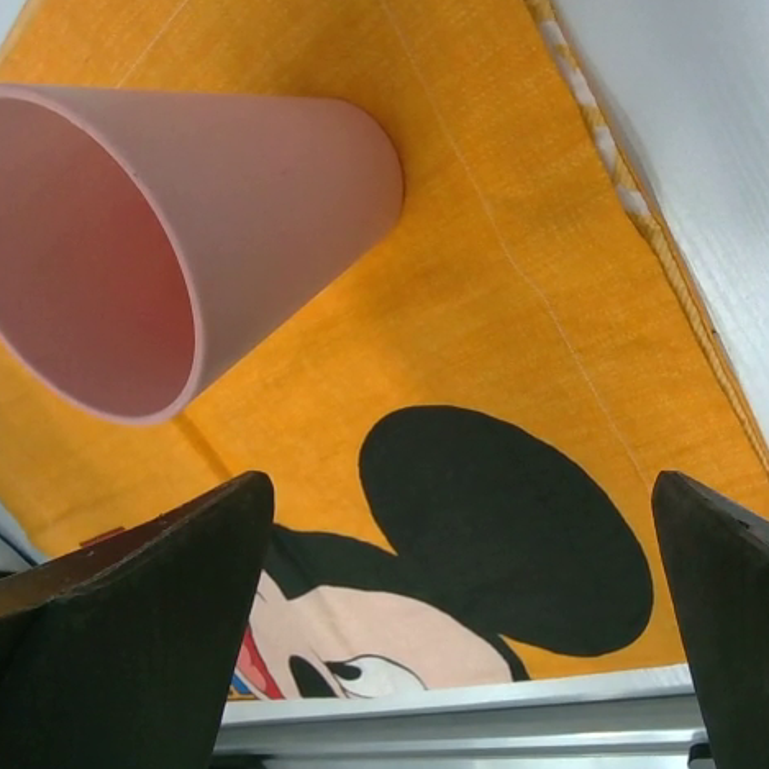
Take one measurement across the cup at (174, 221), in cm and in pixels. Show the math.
Real span ≈ 8.5 cm
Opposite edges: (165, 418), (180, 94)
Span in the image = √((180 − 165)² + (418 − 94)²) = 324 px
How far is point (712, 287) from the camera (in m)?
0.227
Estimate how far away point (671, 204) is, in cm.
21.9
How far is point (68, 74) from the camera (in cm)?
29.1
